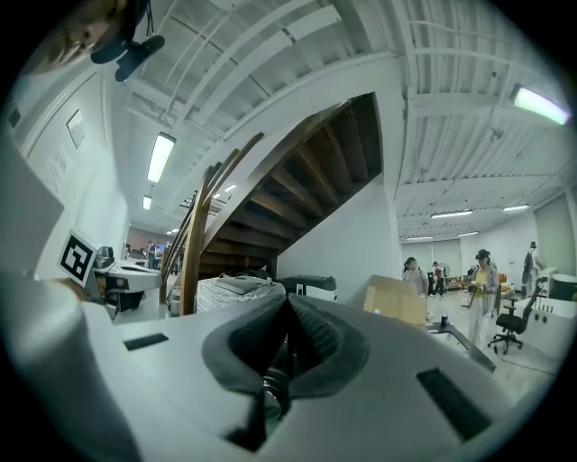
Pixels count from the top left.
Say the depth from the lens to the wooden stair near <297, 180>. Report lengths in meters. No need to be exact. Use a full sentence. Along the camera's viewing axis, the wooden stair near <297, 180> is 1.3m out.
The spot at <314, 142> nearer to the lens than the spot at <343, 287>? Yes.
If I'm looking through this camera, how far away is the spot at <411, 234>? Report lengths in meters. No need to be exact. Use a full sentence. From the look of it, the spot at <411, 234> is 3.7m from the camera.
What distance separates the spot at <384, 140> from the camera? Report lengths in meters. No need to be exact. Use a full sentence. From the lens, the spot at <384, 140> is about 1.0m away.
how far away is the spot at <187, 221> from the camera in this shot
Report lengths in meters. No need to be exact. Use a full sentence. The distance from the camera to the spot at <187, 221> is 1.6m.
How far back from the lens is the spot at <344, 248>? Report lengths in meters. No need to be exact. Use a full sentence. The camera is separated from the spot at <344, 248> by 1.7m.
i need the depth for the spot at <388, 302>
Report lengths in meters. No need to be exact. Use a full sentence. The scene depth at the spot at <388, 302> is 0.9m.
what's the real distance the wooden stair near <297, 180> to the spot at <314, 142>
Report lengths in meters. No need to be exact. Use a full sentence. The wooden stair near <297, 180> and the spot at <314, 142> sit about 0.4m from each other.
